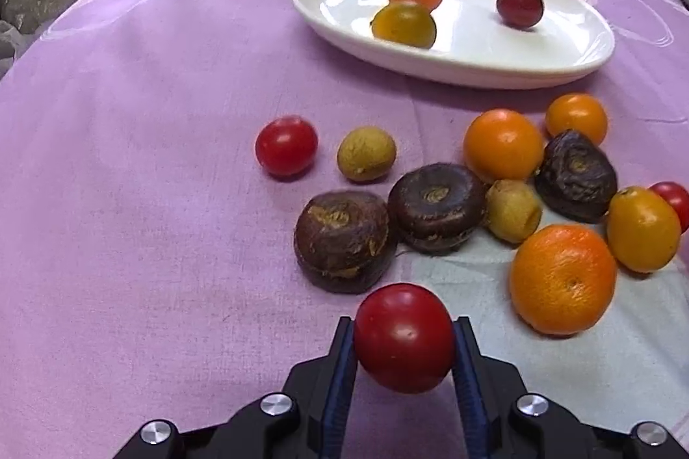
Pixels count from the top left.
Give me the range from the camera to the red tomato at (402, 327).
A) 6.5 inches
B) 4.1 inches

B)

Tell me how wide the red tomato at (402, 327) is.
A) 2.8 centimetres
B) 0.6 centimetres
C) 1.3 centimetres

A)

